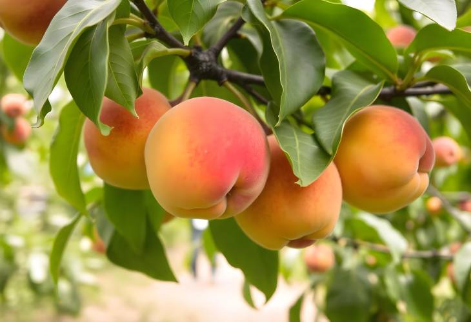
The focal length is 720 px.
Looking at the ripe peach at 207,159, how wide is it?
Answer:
70 mm
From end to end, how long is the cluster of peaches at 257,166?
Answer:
206 mm
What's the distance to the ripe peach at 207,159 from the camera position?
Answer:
400 mm
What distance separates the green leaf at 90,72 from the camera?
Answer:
402 mm
